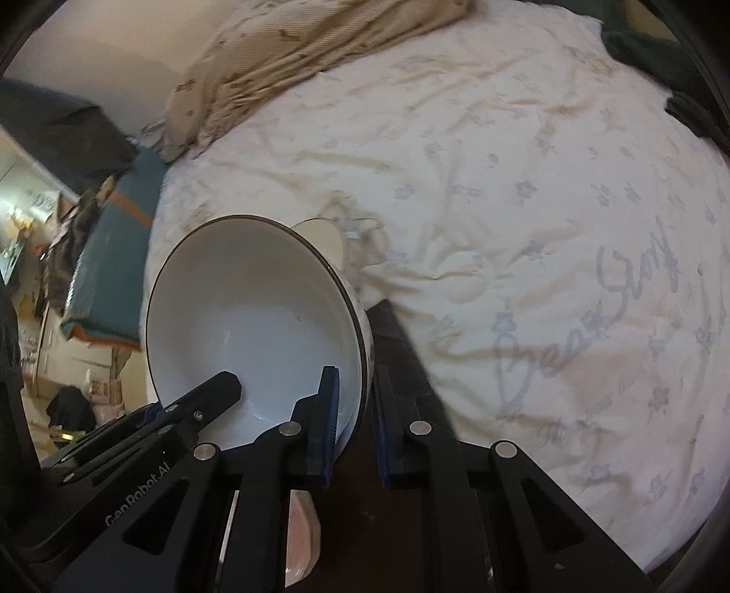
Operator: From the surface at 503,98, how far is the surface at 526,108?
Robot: 41 mm
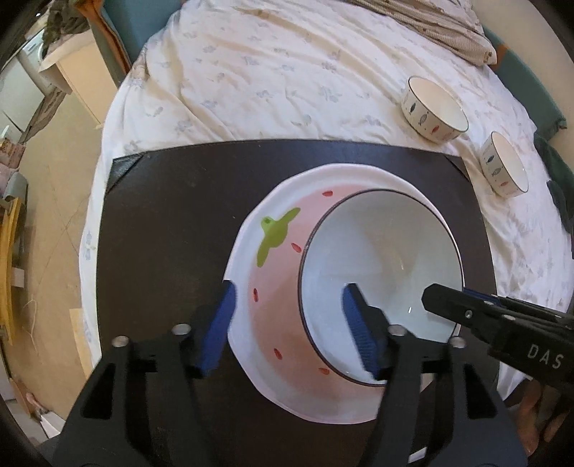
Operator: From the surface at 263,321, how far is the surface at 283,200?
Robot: 86 mm
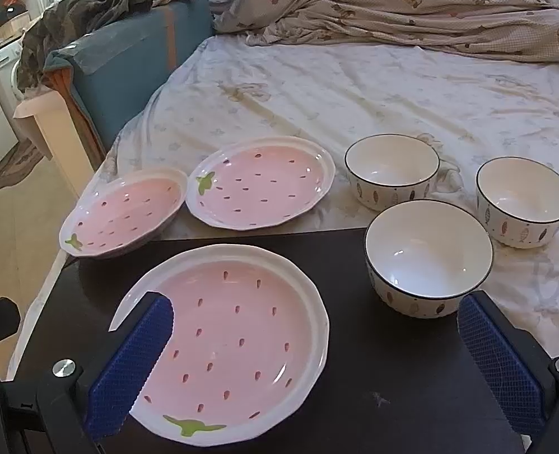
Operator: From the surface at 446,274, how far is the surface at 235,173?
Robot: 327 mm
